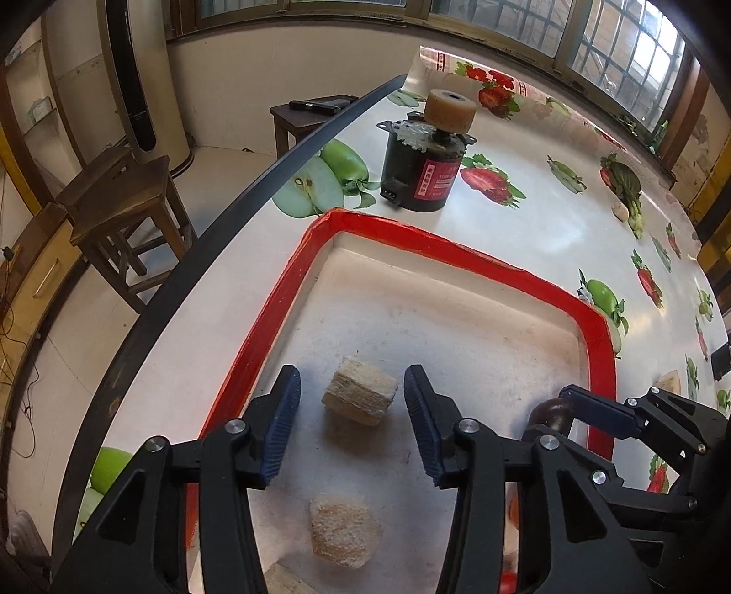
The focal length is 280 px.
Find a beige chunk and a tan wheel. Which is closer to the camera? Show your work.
Beige chunk: pixel (360, 396), depth ~ 11.0 cm
Tan wheel: pixel (449, 114), depth ~ 14.3 cm
Depths: 11.0 < 14.3
Closer: beige chunk
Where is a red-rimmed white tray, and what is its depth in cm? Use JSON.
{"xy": [462, 249], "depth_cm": 14.8}
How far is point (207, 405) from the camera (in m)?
0.11
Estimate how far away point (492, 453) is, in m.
0.06
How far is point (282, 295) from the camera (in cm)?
12.8
